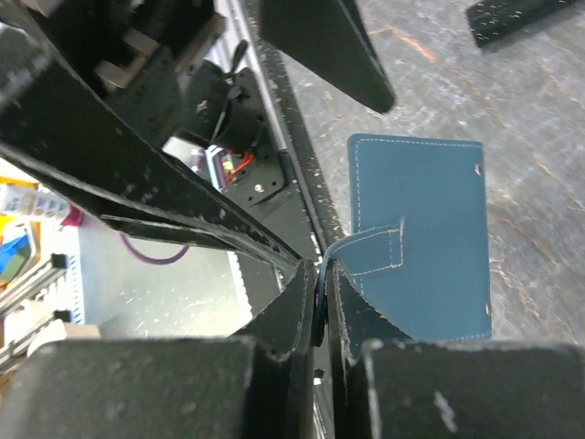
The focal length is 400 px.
From the viewpoint of this photo, the spot at pixel column 460, row 117 is 381 mm away.
The spot at pixel column 271, row 305 has a depth from the camera of 97 mm.
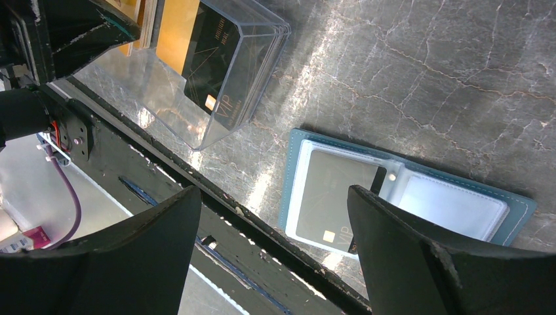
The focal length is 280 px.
From the viewpoint of this photo, the spot at pixel column 96, row 161 is 399 mm away.
The spot at pixel column 505, row 270 has a depth from the camera of 48 mm.
